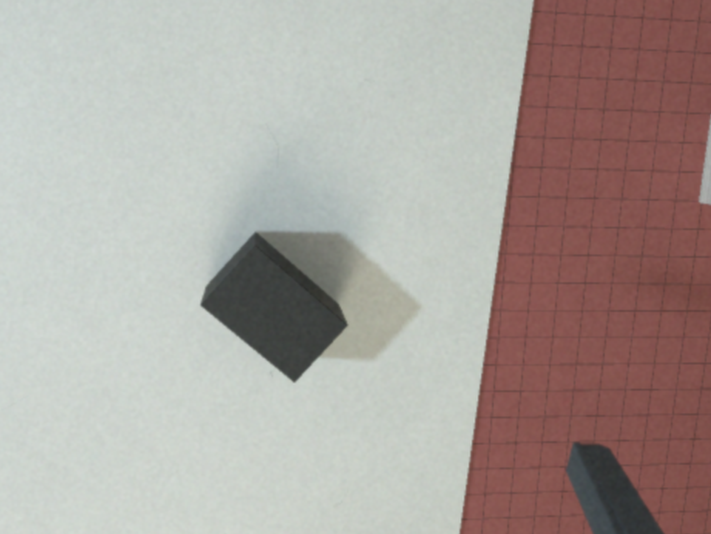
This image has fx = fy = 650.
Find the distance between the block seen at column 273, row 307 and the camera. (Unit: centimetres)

23.6 centimetres

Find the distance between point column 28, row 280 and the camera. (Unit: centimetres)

24.8 centimetres

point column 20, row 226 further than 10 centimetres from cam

yes

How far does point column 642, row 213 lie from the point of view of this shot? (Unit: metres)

0.283 metres

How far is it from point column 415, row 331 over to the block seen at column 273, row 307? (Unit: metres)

0.070 metres

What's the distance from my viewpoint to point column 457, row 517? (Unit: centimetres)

30.0 centimetres

